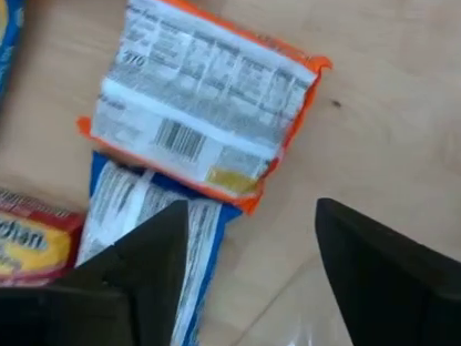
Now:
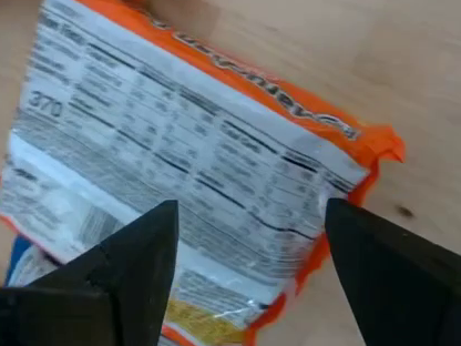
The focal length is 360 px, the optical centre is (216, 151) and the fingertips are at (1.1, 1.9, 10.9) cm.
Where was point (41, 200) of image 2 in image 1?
[128, 120]
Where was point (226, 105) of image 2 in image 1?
[243, 49]
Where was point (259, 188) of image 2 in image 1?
[263, 91]
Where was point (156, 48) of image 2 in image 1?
[203, 21]
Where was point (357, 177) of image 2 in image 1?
[311, 80]
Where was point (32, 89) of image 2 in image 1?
[123, 50]
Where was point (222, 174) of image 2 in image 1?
[242, 87]
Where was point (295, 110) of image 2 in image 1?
[278, 48]
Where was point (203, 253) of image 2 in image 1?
[234, 134]
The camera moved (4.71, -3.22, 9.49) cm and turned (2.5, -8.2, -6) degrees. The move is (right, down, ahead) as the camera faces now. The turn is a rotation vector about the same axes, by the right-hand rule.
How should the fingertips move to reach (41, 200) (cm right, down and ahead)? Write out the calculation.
Same point in image 1: (128, 120)
Lens distortion: small
Corrected for the turn = (128, 120) rotated by (-2.5, 8.2, 6) degrees = (184, 130)
Disparity in x = 184 - 41 = 143 px
Pixels from centre = 184 - 216 = -32 px
Depth = (focal length × move right - pixels from centre × move ahead) / disparity = (360 × 4.71 - (-32) × 9.49) / 143 = (1695.6 - (-303.68)) / 143 = 1999.28 / 143 = 14.0 cm
Right of the camera = (x - centre x) × depth / focal length = (41 - 216) × 14.0 / 360 = -6.8 cm
Down from the camera = (y - centre y) × depth / focal length = (200 - 151) × 14.0 / 360 = 1.9 cm
Offset = (right, down, depth) - fingertips = (-6.8, 1.9, 14.0) - (1.1, 1.9, 10.9) = (-7.9, 0.0, 3.1) cm
Between the fingers? no
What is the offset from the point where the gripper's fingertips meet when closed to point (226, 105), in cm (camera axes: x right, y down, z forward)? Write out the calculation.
Same point in image 1: (243, 49)
Lens distortion: small
Corrected for the turn = (243, 49) rotated by (-2.5, 8.2, 6) degrees = (305, 70)
Disparity in x = 305 - 226 = 79 px
Pixels from centre = 305 - 216 = 89 px
Depth = (focal length × move right - pixels from centre × move ahead) / disparity = (360 × 4.71 - 89 × 9.49) / 79 = (1695.6 - 844.61) / 79 = 850.99 / 79 = 10.8 cm
Right of the camera = (x - centre x) × depth / focal length = (226 - 216) × 10.8 / 360 = 0.3 cm
Down from the camera = (y - centre y) × depth / focal length = (105 - 151) × 10.8 / 360 = -1.4 cm
Offset = (right, down, depth) - fingertips = (0.3, -1.4, 10.8) - (1.1, 1.9, 10.9) = (-0.8, -3.3, -0.1) cm
Between the fingers? no
